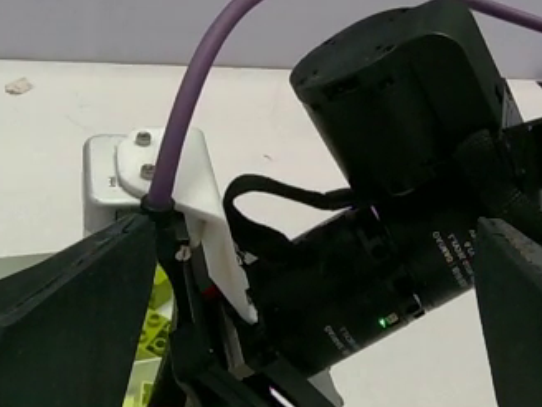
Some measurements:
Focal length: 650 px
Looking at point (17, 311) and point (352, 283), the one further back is point (352, 283).
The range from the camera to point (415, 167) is 234 millimeters.
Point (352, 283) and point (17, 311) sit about 179 millimeters from each other.
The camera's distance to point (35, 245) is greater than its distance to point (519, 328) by 437 millimeters.
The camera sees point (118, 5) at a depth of 703 millimeters.
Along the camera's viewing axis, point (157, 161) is 219 millimeters out.
